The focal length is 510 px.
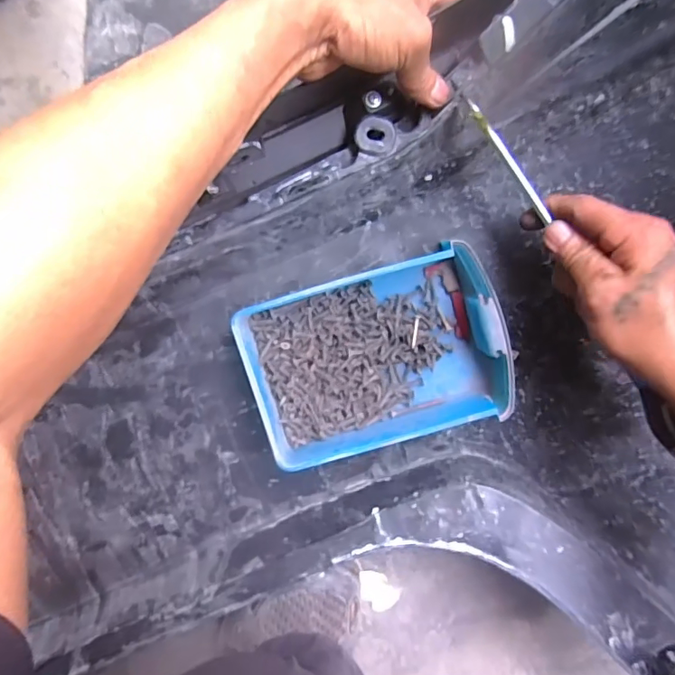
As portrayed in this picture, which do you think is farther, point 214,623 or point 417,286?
point 214,623

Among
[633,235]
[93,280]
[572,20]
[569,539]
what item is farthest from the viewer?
[569,539]

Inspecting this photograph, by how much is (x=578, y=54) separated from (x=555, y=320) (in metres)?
0.194

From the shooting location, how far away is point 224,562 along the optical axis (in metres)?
0.443

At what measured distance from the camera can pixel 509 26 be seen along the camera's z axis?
31.9cm

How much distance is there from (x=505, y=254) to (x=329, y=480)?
24.1cm

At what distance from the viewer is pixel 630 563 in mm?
412

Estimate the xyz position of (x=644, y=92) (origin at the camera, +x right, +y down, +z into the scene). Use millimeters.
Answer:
(214, -171, 342)

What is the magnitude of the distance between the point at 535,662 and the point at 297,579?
0.903 feet

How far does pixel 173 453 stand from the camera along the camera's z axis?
42.6 centimetres

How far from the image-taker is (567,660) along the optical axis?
0.507 metres

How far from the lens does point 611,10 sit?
33.1cm

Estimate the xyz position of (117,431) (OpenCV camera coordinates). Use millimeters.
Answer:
(-179, 76, 419)

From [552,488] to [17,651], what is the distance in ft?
1.343

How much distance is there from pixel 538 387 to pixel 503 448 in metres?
0.062

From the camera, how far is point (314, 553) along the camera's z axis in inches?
16.41

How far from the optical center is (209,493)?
44.2 centimetres

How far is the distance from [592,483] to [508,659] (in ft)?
0.679

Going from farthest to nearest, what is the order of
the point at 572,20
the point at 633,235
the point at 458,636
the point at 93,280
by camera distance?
the point at 458,636, the point at 572,20, the point at 633,235, the point at 93,280

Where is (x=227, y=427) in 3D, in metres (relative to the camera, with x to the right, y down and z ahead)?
(-0.092, 0.075, 0.426)

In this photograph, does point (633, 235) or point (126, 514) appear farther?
point (126, 514)

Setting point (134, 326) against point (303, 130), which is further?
point (134, 326)

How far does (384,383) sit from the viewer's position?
407 millimetres
